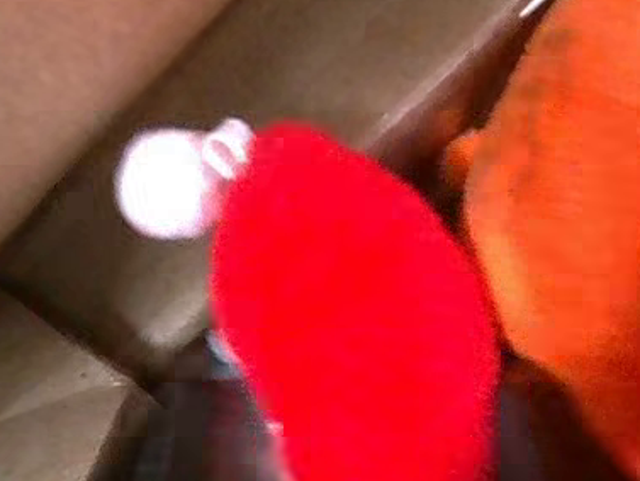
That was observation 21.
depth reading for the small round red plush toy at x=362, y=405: 0.08m
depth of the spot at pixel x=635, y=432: 0.07m
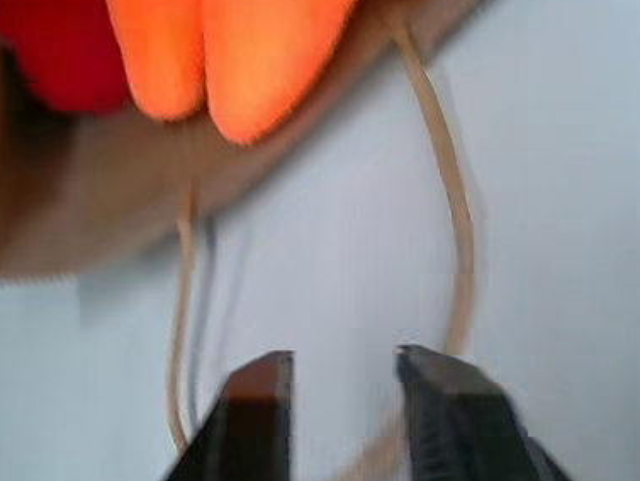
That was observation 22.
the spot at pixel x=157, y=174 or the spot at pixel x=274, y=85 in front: The spot at pixel x=274, y=85
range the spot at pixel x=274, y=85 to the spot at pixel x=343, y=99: 0.02m
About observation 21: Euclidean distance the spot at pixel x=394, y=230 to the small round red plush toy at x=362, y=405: 0.02m
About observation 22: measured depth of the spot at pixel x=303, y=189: 0.18m
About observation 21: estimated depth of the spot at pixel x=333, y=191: 0.09m
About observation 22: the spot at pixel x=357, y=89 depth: 0.18m
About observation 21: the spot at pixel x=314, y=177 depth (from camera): 0.09m
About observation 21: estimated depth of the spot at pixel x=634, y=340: 0.08m
